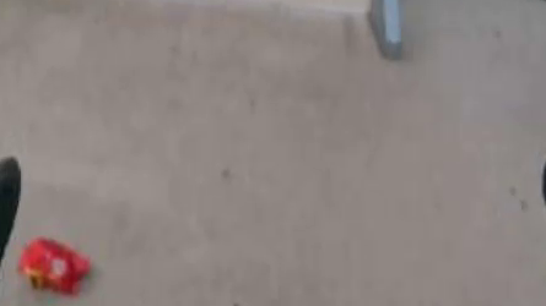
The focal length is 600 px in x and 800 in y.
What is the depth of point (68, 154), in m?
0.769
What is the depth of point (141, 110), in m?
0.856
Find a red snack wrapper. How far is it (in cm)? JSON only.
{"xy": [57, 267], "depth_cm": 60.9}
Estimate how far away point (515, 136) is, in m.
0.877
